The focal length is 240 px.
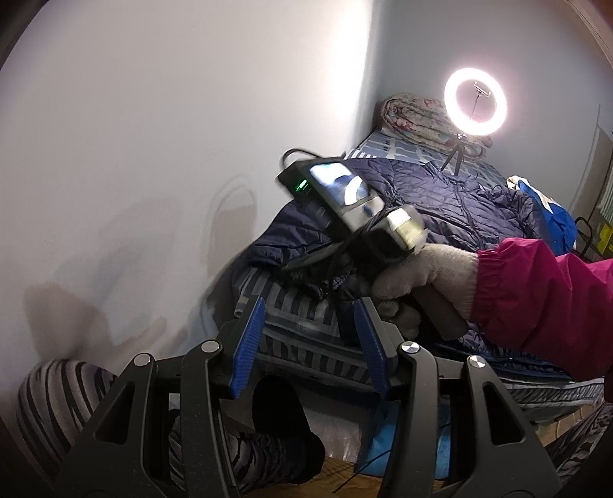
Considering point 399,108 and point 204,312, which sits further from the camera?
point 399,108

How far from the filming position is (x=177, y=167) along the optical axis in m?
0.182

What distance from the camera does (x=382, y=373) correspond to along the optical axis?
0.229 feet

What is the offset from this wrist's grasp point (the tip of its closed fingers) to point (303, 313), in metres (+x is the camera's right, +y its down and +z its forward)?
(-0.005, 0.052, 0.147)

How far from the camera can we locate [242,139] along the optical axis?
0.854 feet

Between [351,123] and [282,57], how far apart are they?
555 millimetres

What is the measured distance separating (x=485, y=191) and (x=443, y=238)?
1.472ft

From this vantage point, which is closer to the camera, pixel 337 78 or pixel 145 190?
pixel 145 190

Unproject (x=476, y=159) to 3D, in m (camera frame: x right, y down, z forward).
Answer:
(1.035, -0.505, 1.097)

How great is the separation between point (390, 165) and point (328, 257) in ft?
1.938

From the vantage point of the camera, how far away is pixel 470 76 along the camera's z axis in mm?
519

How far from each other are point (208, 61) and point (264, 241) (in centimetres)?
26.2

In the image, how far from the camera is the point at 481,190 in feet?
2.047

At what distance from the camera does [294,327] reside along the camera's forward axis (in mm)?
268

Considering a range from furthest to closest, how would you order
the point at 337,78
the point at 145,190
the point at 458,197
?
the point at 458,197 → the point at 337,78 → the point at 145,190

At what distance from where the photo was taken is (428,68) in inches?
45.86

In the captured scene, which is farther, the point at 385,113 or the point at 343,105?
the point at 385,113

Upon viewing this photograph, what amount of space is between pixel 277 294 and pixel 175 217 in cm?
15.7

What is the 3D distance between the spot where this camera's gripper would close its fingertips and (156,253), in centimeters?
15.5

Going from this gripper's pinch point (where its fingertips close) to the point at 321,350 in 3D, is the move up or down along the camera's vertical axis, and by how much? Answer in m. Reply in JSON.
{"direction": "down", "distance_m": 0.098}

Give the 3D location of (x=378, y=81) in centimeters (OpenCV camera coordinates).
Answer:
(38.4, -87.1, 101.1)

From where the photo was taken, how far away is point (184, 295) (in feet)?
0.802

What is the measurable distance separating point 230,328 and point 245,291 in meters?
0.209

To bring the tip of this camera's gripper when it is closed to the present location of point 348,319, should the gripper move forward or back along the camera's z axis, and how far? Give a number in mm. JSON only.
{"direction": "forward", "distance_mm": 124}

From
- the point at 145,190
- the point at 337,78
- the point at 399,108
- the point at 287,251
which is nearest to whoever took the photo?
the point at 145,190

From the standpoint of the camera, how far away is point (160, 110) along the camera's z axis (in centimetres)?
13.9

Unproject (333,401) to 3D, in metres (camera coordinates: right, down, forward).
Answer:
(0.058, 0.348, 0.429)
